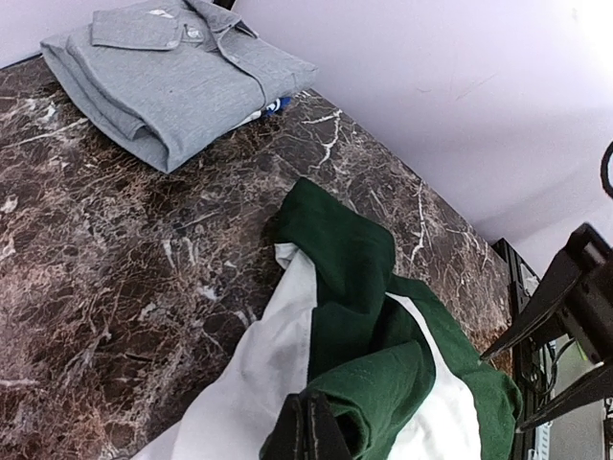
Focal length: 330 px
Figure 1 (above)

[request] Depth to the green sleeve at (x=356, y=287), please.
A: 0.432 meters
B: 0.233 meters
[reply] B
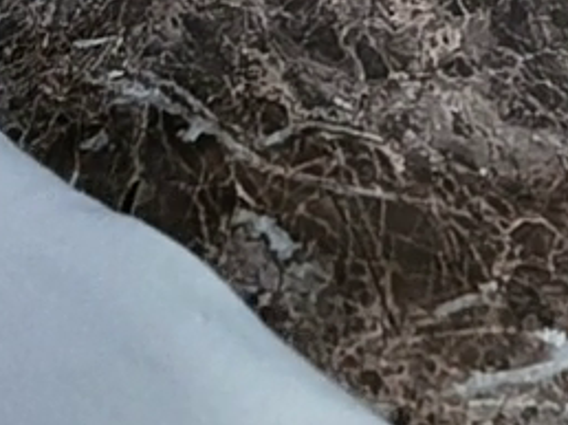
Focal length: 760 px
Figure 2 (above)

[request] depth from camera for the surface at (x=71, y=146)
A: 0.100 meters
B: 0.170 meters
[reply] B
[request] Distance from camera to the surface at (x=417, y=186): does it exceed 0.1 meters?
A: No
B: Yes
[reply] B
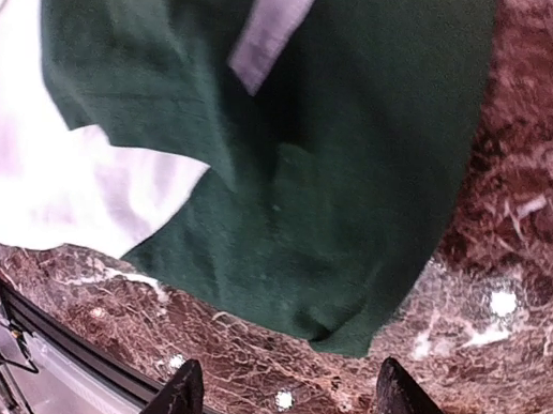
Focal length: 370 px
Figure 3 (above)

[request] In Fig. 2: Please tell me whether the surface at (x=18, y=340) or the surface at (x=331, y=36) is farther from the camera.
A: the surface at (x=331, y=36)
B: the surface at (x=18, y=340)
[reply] A
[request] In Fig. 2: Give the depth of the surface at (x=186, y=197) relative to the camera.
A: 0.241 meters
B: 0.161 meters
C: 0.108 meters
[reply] B
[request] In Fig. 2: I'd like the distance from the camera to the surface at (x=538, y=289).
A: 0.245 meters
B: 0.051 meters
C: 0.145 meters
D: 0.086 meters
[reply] C
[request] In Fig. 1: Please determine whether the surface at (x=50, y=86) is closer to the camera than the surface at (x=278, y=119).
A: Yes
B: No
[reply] A
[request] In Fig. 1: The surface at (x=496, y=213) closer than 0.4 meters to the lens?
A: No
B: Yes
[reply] A
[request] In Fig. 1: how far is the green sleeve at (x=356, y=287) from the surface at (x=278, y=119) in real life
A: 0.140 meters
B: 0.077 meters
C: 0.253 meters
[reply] C
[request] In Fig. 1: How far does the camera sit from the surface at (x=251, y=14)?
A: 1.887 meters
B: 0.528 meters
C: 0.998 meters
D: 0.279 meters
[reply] B
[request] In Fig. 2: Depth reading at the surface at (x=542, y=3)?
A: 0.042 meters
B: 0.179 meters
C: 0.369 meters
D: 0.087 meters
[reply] B
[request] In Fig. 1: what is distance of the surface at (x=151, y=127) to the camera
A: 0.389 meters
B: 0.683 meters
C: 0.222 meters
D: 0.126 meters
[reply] C
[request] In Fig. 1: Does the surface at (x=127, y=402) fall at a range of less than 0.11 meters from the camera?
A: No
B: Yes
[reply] A
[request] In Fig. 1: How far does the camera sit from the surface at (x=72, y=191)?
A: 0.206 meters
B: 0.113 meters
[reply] A
